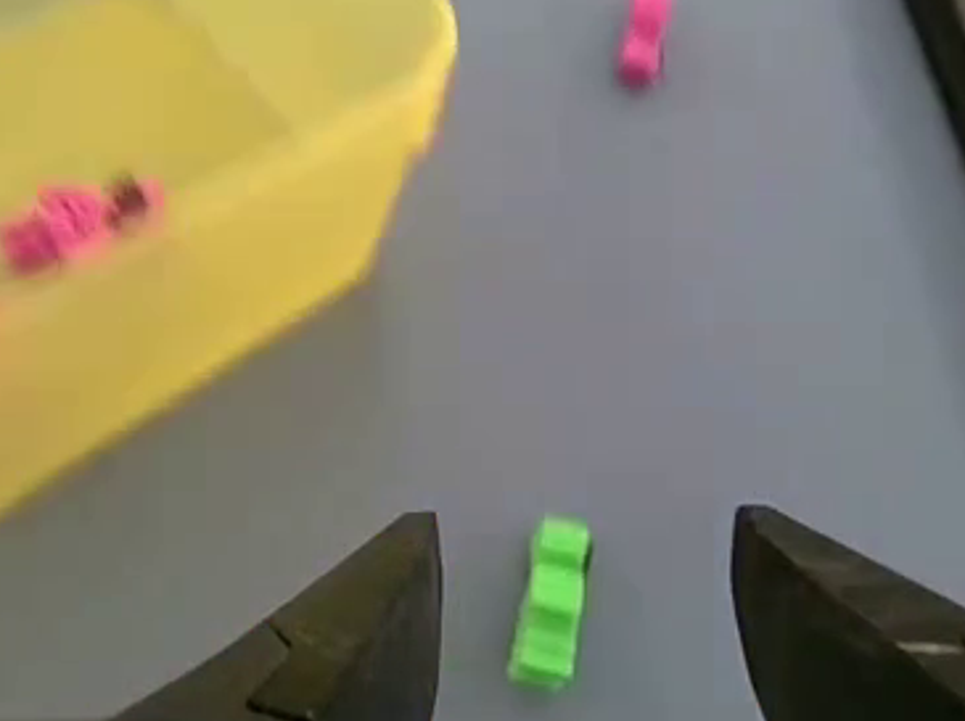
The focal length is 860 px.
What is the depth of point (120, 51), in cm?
21.6
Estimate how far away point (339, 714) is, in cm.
6.1
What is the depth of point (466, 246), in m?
0.216
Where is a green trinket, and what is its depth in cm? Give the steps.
Pixel: (551, 603)
Endpoints: (539, 687), (563, 519)
Size in the image = √((563 - 539)² + (687 - 519)²) = 170 px
True size ≈ 3.4 cm
Distance = focal length × true size / size in the image = 860 × 3.4 / 170 = 17.2 cm
